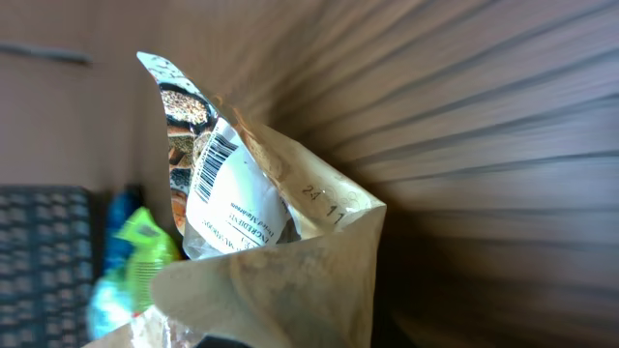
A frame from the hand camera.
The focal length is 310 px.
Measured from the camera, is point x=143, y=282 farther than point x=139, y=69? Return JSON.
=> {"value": false}
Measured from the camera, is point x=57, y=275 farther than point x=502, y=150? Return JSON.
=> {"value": true}
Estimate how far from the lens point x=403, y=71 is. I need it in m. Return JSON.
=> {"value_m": 0.098}
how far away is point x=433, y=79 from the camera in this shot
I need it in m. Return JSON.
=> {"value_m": 0.091}
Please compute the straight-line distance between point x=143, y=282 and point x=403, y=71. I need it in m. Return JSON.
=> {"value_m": 0.256}
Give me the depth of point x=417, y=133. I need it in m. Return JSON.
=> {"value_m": 0.095}
